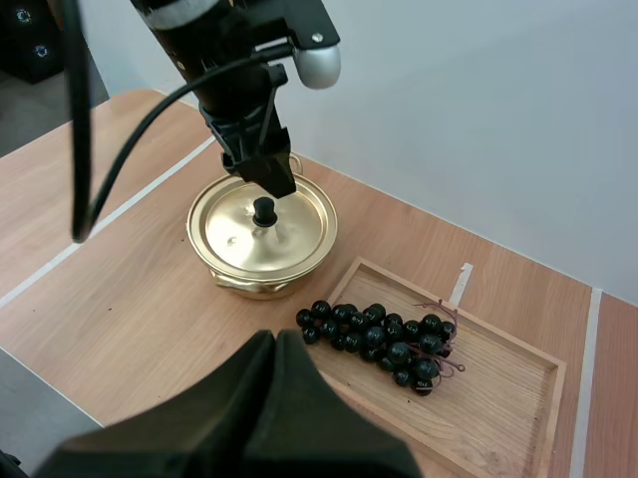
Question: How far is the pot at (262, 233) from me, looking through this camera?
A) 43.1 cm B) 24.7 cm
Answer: A

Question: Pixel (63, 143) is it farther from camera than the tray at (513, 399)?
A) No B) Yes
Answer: B

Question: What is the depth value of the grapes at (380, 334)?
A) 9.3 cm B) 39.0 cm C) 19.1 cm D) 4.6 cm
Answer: B

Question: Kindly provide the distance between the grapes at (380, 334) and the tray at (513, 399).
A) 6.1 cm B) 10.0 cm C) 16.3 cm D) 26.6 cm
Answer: C

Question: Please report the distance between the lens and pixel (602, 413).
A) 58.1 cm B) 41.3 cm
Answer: B

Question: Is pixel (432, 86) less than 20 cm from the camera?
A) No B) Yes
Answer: A

